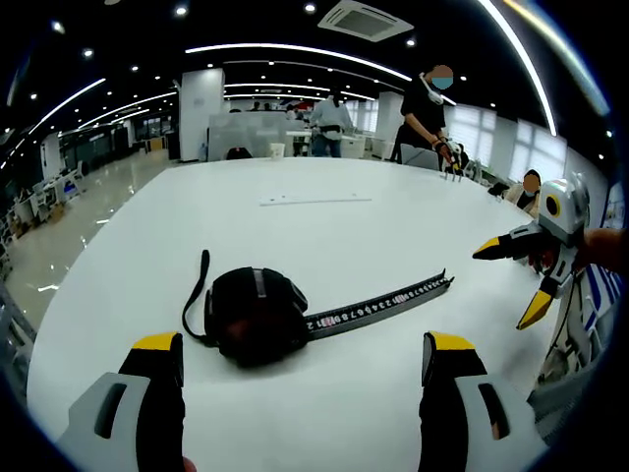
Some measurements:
the spot at (196, 127) camera depth (m) ... 3.77
the spot at (312, 98) or the spot at (331, 311) in front ... spot at (331, 311)
camera-to-spot at (372, 301) distance (m) ... 0.23
the spot at (151, 124) or the spot at (356, 103) in front ... spot at (151, 124)
line length the spot at (151, 124) to the spot at (372, 301) (m) ... 6.33
